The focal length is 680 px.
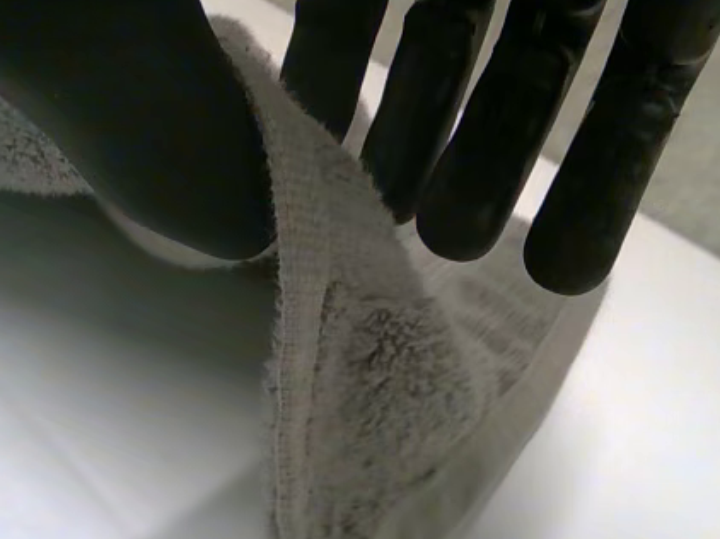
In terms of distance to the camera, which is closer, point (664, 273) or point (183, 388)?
point (183, 388)

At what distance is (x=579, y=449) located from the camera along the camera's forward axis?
27.2 cm

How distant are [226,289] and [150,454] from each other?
8.4cm

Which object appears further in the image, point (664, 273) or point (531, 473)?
point (664, 273)

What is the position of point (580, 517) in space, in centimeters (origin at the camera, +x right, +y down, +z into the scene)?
(8.0, 9.0, 24.1)

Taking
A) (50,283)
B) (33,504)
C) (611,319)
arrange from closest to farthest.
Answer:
(33,504)
(50,283)
(611,319)

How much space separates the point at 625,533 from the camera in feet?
0.80

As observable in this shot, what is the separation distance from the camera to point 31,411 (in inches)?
7.52

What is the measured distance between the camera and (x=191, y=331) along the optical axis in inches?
9.36

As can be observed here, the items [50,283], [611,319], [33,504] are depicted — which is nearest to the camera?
[33,504]

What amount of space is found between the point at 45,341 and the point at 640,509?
22.4 centimetres

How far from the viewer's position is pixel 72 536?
6.52 inches

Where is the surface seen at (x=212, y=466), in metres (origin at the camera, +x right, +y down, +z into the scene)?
(-0.043, 0.058, 0.197)

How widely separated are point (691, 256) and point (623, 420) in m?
0.29

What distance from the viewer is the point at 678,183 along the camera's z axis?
58.2 centimetres

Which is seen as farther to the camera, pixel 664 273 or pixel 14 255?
pixel 664 273

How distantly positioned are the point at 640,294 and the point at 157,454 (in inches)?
13.45

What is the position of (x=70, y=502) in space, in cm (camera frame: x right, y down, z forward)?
(-7.5, 6.0, 17.3)

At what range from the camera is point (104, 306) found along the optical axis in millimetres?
234

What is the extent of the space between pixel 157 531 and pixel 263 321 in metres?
0.10

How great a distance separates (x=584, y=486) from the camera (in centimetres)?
25.5

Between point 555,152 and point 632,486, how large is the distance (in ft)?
1.39

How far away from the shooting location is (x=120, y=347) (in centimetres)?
22.2
